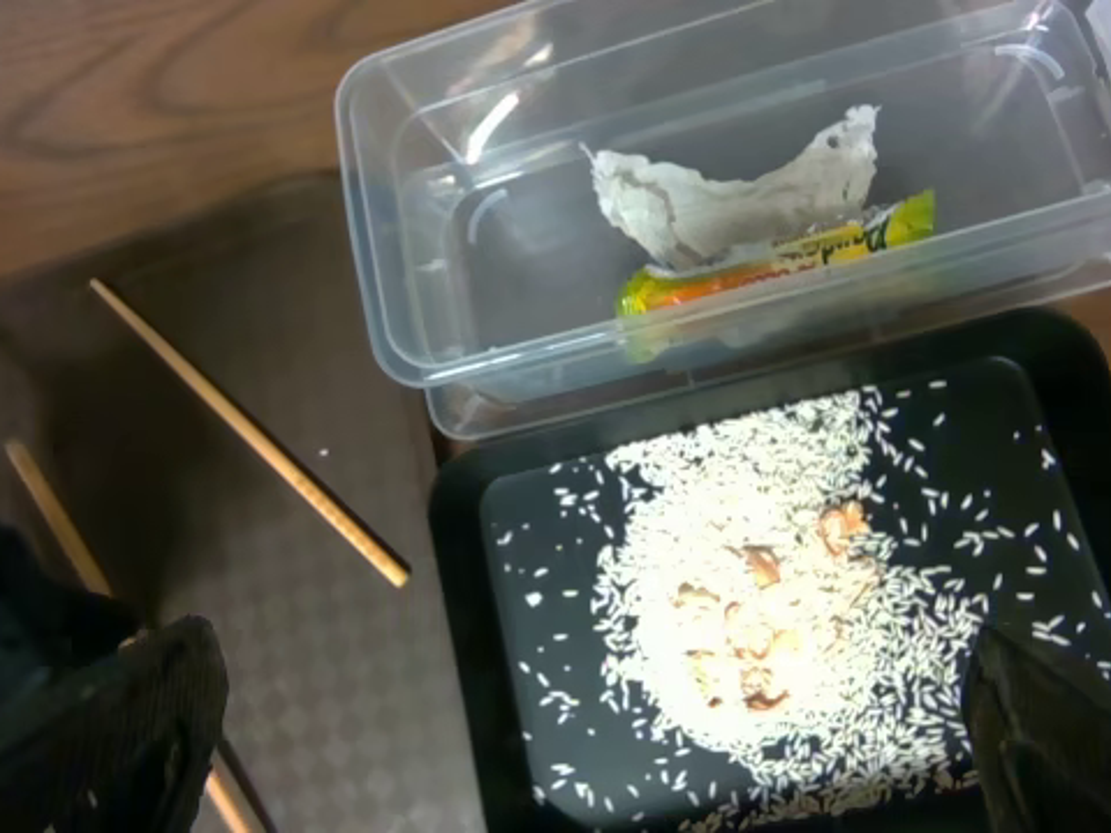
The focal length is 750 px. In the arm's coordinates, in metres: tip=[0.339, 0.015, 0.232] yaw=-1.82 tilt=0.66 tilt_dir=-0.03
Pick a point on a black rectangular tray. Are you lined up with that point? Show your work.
Black rectangular tray: pixel (1045, 348)
Going straight down, the gripper lands at: (678, 607)
Gap right in the image ≈ 0.152 m
Gap up in the image ≈ 0.105 m
Image right, in the arm's axes = (cos(yaw), sin(yaw)) = (cos(-1.82), sin(-1.82)) = (-0.247, -0.969)
Image up, in the arm's axes = (-sin(yaw), cos(yaw)) = (0.969, -0.247)
Move = gap right × image right + gap up × image up = 0.152 × (-0.247, -0.969) + 0.105 × (0.969, -0.247) = (0.064, -0.173) m
New position = tip + move = (0.339, 0.015) + (0.064, -0.173) = (0.403, -0.158) m
Distance to move = √(0.064² + (-0.173)²) = 0.184 m
Lined up (within 0.02 m)? 0.184 ≥ 0.02, so no
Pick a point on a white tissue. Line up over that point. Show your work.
White tissue: pixel (690, 216)
Going straight down, the gripper lands at: (678, 607)
Gap right in the image ≈ 0.010 m
Gap up in the image ≈ 0.168 m
Image right, in the arm's axes = (cos(yaw), sin(yaw)) = (cos(-1.82), sin(-1.82)) = (-0.247, -0.969)
Image up, in the arm's axes = (-sin(yaw), cos(yaw)) = (0.969, -0.247)
Move = gap right × image right + gap up × image up = 0.010 × (-0.247, -0.969) + 0.168 × (0.969, -0.247) = (0.160, -0.051) m
New position = tip + move = (0.339, 0.015) + (0.160, -0.051) = (0.499, -0.036) m
Distance to move = √(0.160² + (-0.051)²) = 0.168 m
Lined up to begin with (within 0.02 m)? 0.168 ≥ 0.02, so no
